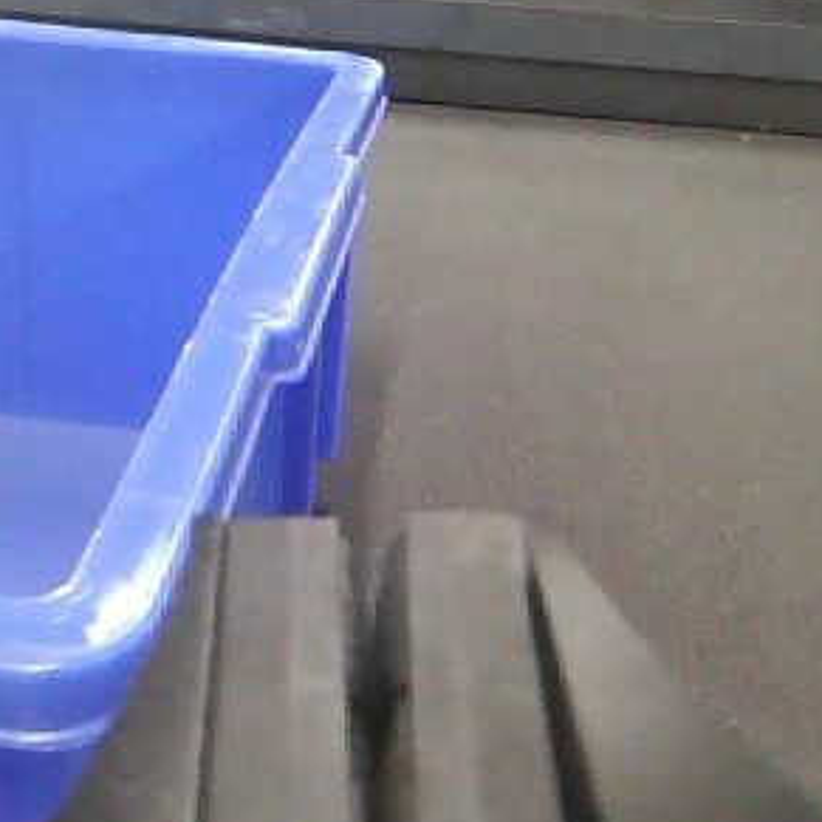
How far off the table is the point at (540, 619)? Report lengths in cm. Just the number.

25

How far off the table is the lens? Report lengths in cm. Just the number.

31

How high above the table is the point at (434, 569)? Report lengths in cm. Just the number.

25

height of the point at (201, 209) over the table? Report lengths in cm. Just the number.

10

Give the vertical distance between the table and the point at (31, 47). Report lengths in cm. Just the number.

16

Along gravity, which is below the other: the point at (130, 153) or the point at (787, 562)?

point at (787, 562)

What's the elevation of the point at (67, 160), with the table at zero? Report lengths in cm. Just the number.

12

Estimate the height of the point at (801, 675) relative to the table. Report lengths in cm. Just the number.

0

